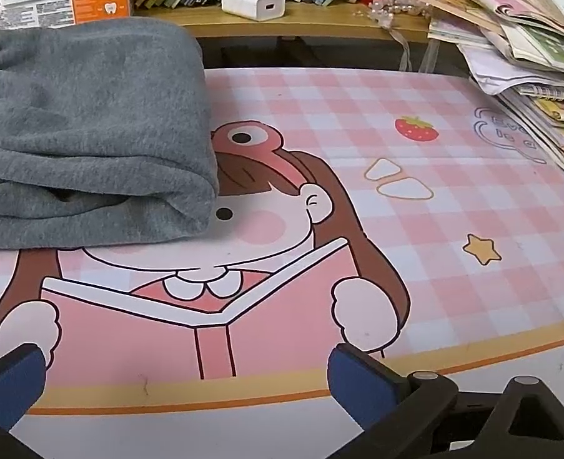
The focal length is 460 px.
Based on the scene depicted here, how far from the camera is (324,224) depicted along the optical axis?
27.1 cm

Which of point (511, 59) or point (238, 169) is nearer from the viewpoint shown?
point (238, 169)

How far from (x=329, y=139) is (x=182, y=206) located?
0.157 meters

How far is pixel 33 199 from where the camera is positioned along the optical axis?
21.7cm

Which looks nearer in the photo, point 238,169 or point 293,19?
point 238,169

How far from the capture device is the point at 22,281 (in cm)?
21.4

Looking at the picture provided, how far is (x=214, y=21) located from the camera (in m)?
0.430

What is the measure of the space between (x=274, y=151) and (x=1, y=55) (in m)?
0.201

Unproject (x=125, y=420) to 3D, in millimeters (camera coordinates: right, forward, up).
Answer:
(-60, 168, -77)

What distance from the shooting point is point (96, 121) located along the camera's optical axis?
0.248 m

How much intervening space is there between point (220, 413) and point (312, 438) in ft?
0.126

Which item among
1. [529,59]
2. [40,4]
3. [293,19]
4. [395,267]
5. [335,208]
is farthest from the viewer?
[293,19]

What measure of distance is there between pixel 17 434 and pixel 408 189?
0.267m

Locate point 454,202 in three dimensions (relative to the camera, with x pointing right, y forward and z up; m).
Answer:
(0.118, 0.301, 0.018)

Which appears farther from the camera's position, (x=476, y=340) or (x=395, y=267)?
(x=395, y=267)

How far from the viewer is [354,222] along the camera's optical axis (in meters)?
0.275

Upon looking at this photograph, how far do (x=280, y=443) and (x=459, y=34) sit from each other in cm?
40.6

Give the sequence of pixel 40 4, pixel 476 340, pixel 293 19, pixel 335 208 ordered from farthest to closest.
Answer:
pixel 293 19
pixel 40 4
pixel 335 208
pixel 476 340

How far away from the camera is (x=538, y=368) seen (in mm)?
205

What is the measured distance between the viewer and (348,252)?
25.5 centimetres

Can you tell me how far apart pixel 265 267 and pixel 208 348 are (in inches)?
2.27

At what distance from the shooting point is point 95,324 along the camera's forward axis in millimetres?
201

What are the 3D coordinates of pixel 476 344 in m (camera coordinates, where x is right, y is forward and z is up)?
(0.099, 0.214, -0.055)
